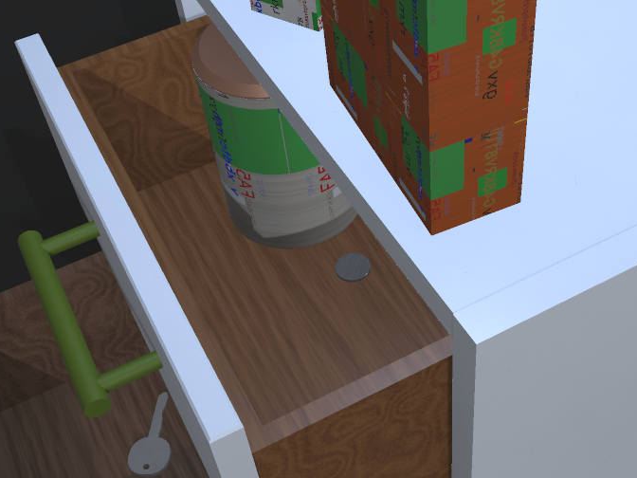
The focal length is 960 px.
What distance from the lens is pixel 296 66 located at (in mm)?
403

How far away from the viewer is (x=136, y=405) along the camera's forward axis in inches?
23.88

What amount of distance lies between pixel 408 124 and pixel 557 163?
0.070 m

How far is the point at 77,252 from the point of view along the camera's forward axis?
3.492ft

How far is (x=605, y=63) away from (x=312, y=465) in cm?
19.8

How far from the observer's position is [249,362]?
46.0 cm

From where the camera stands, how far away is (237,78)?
16.92 inches

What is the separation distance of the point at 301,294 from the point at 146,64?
0.142 metres

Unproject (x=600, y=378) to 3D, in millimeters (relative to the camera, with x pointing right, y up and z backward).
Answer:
(107, -53, -358)

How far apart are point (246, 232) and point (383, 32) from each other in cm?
21.8

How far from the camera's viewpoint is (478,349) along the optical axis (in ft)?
0.988

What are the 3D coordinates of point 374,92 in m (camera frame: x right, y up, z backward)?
(0.020, 0.051, -0.335)

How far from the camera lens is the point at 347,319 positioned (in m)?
0.471

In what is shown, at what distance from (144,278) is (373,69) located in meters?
0.113

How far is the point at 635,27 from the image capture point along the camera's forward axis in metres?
0.399

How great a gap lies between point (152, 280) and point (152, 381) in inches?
11.00

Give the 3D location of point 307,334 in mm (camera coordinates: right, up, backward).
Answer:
(-5, -47, -467)

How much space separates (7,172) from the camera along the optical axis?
0.951 m
